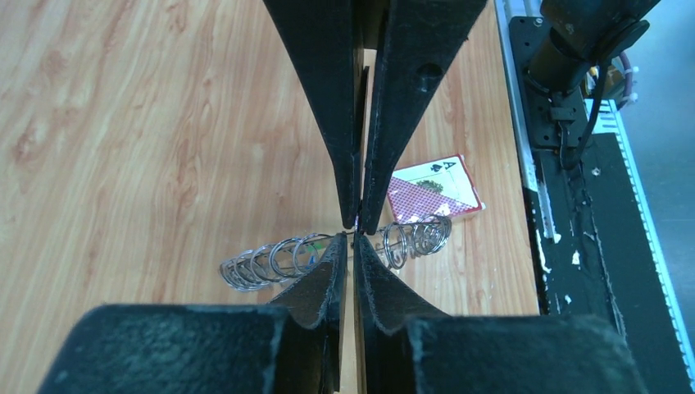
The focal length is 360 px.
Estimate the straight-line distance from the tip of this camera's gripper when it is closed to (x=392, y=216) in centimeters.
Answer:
21.9

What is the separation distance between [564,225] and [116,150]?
0.496 m

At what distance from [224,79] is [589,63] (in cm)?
40.8

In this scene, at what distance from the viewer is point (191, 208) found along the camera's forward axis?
36.9cm

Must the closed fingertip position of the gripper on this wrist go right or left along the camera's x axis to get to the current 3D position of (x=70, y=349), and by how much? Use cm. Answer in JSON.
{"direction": "left", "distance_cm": 2.4}

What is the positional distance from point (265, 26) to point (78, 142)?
0.262 m

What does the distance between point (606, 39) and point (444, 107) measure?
0.542ft

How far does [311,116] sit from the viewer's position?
415mm

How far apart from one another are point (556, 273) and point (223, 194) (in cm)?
35.4

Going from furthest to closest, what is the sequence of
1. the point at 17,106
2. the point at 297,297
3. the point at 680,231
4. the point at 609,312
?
1. the point at 17,106
2. the point at 680,231
3. the point at 609,312
4. the point at 297,297

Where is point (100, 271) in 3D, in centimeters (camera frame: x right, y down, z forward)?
(-24.8, 6.9, 34.3)

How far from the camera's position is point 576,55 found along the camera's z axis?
1.232 ft

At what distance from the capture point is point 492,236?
1.206ft

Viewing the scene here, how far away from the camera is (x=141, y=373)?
30 millimetres

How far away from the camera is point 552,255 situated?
362mm

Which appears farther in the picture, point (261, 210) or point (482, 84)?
point (482, 84)

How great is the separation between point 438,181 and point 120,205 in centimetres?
33.2

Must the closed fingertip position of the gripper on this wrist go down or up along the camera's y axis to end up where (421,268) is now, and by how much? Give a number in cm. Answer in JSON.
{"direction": "down", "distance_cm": 5.1}

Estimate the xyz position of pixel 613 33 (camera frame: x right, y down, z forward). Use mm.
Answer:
(235, -151, 317)

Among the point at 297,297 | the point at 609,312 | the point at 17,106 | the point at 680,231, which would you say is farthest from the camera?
the point at 17,106

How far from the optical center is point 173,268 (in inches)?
13.62

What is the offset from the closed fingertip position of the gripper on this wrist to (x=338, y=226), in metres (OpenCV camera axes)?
(-0.014, 0.009, 0.217)

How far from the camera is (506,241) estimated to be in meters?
0.366

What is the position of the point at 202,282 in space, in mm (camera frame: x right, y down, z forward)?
(-147, 80, 342)

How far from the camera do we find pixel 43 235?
35.4 cm

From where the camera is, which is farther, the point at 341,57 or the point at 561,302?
the point at 561,302

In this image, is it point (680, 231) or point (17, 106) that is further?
point (17, 106)
